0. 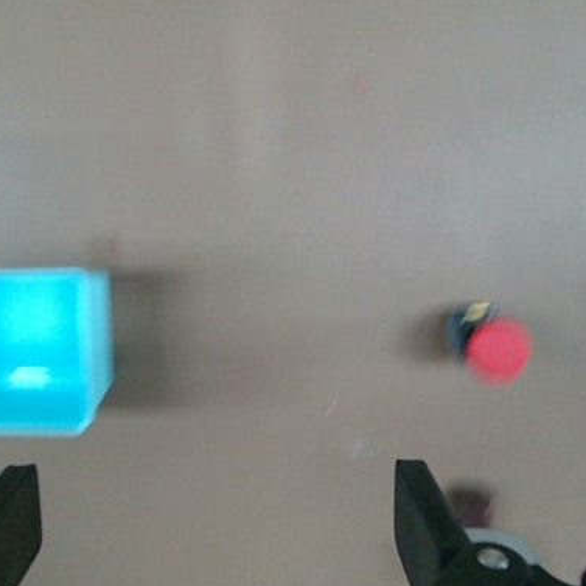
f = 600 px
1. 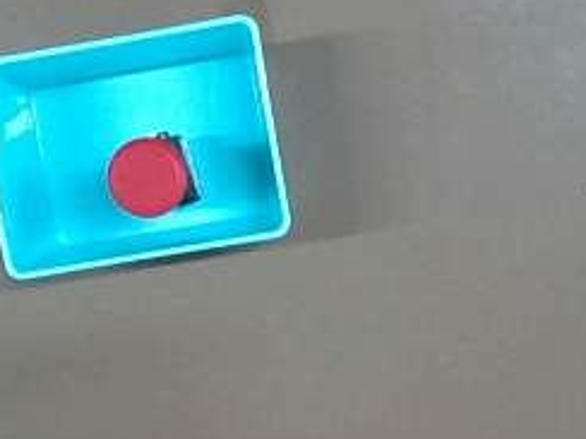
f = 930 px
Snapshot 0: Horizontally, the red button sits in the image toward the right.
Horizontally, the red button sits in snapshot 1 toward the left.
